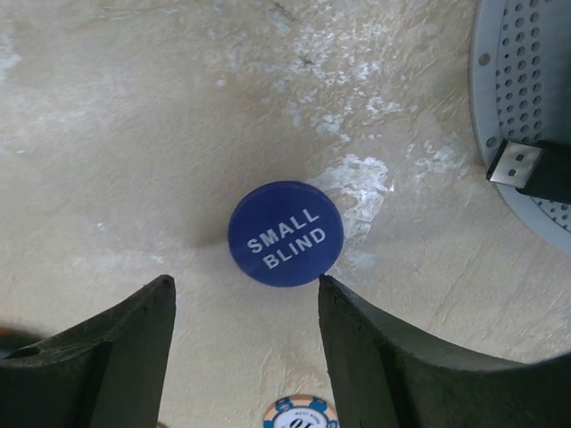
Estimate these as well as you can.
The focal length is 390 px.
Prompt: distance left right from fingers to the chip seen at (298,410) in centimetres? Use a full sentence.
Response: The lateral shift required before the jaws line up with the chip seen at (298,410) is 2.7 cm right.

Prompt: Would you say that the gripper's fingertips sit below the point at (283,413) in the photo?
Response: No.

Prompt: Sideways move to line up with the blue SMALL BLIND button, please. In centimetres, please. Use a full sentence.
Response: The lateral offset of the blue SMALL BLIND button from the gripper fingertips is 1.5 cm right.

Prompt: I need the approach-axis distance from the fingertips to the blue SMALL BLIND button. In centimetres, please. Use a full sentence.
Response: Moving straight along its axis, the tool tip reaches the level of the blue SMALL BLIND button after 2.1 cm.

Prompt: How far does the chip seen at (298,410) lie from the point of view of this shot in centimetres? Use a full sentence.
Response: The chip seen at (298,410) sits 20.4 cm from the camera.

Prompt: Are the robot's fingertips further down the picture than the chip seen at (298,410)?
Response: No.

